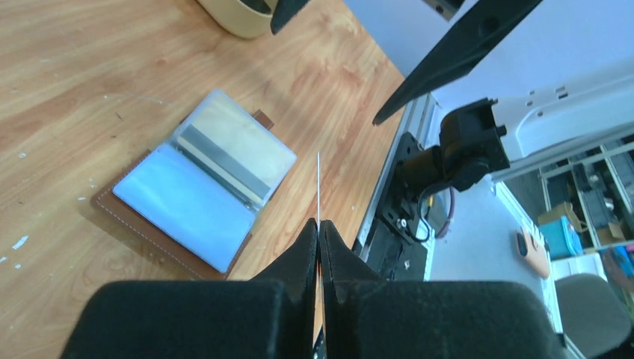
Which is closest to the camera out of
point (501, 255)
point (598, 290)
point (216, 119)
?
point (216, 119)

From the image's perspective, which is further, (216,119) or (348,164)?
(348,164)

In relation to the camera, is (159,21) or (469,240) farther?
(469,240)

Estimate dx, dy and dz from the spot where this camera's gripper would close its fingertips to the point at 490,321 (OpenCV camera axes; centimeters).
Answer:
(1.7, -0.5, -11.8)

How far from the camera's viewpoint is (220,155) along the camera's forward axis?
0.268 metres

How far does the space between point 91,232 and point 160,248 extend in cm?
4.2

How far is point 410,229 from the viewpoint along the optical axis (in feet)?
1.384

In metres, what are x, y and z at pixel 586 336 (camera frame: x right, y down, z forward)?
(0.997, 0.582, 1.205)

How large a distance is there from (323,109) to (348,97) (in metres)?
0.069

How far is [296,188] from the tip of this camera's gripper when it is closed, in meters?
0.188

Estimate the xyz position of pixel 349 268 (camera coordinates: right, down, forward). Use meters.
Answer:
(0.007, 0.023, 0.086)

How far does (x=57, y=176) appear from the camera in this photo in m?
0.203

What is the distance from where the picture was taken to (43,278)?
7.11 inches

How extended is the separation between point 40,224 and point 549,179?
546.8 centimetres

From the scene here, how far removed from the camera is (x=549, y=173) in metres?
4.566

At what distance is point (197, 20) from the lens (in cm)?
33.1

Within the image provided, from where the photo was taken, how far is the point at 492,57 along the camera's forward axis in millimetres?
618

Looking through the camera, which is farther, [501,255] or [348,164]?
[501,255]

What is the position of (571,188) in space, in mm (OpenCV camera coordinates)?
(3277, 70, 4200)

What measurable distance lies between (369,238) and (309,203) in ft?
0.309

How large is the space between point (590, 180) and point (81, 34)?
532.3 centimetres

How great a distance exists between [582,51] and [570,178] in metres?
4.756

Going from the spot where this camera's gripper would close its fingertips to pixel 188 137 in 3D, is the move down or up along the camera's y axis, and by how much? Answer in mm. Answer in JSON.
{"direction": "up", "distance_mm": 54}

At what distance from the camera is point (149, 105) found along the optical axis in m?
0.262

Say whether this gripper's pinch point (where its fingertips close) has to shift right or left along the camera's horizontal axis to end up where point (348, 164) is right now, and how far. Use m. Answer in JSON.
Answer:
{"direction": "right", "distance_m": 0.032}

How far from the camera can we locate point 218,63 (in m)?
0.328

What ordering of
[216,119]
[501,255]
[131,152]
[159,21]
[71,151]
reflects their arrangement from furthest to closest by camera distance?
[501,255]
[159,21]
[216,119]
[131,152]
[71,151]
